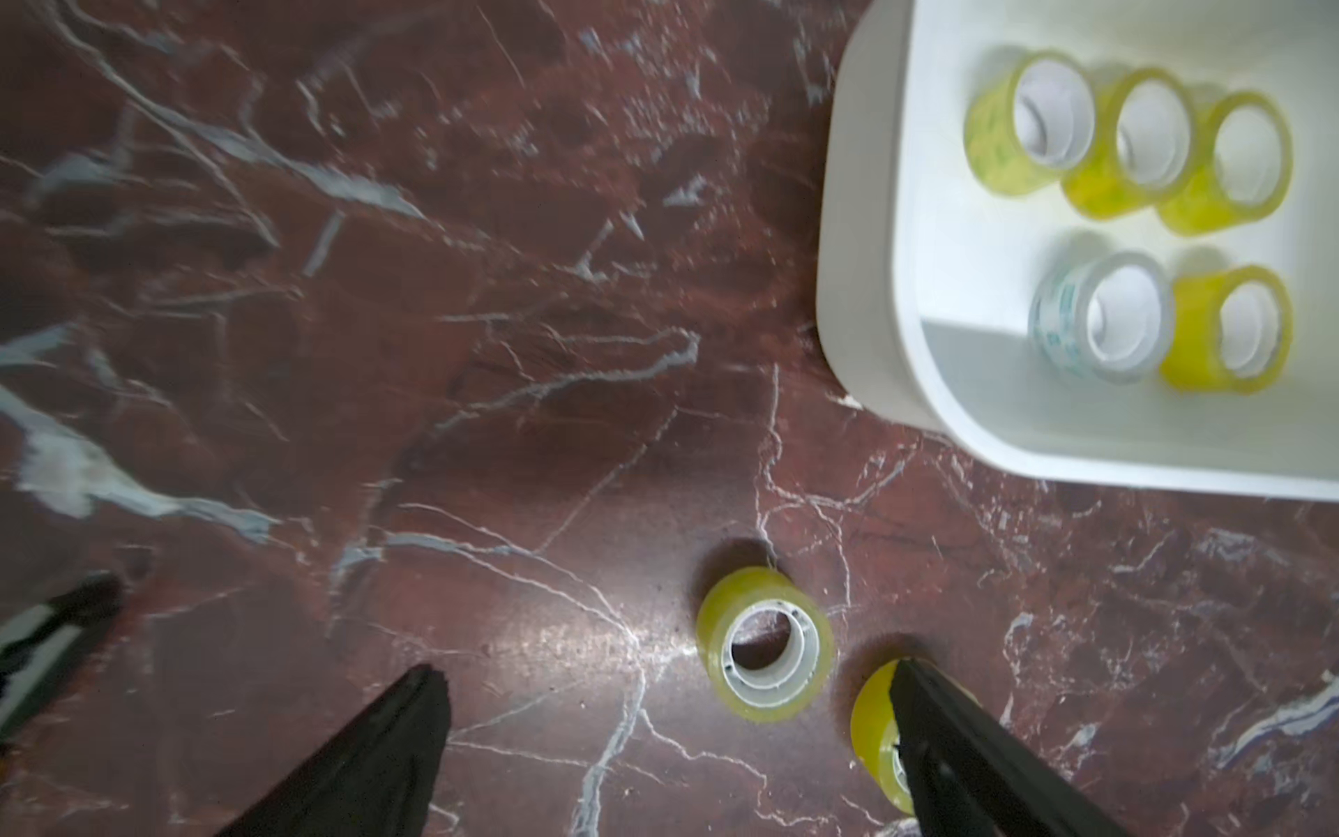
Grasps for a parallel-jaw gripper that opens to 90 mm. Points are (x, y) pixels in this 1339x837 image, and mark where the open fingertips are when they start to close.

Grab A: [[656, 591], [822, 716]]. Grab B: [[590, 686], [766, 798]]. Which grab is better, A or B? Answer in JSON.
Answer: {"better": "A", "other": "misses"}

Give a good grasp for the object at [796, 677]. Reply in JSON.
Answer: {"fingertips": [[687, 697], [826, 573]]}

